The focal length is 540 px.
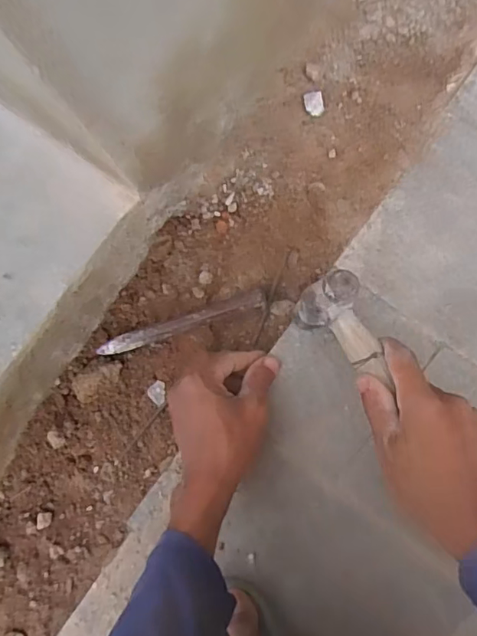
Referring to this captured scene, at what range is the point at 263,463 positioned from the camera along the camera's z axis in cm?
47.0

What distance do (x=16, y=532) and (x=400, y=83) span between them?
1.838ft

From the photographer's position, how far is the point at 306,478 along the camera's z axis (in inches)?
18.18

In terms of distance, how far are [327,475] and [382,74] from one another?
0.349 metres

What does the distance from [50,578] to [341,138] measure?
505 millimetres

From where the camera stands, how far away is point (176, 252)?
498 millimetres

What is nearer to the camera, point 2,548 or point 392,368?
point 392,368

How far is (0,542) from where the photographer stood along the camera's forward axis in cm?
53.9

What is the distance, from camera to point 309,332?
46.5 centimetres

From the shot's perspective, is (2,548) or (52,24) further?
(2,548)

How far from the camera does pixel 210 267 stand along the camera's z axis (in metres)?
0.492

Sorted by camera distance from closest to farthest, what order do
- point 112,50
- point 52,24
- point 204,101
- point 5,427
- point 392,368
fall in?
1. point 52,24
2. point 112,50
3. point 392,368
4. point 204,101
5. point 5,427

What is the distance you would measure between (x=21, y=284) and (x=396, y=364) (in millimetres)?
302

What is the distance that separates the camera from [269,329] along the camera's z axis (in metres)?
0.499

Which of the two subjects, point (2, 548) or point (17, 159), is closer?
point (17, 159)

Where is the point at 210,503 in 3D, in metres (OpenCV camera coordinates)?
(-0.020, 0.135, 0.381)

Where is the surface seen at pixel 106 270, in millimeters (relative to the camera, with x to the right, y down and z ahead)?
(-115, -40, 472)

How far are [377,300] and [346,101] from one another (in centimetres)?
17.7

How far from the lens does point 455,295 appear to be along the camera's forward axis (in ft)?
1.463

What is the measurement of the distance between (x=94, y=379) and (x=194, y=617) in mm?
237

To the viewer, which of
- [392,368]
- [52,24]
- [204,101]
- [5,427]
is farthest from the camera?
[5,427]

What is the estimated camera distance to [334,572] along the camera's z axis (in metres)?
0.453

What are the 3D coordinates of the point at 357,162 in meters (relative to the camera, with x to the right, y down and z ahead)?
(0.103, -0.132, 0.474)
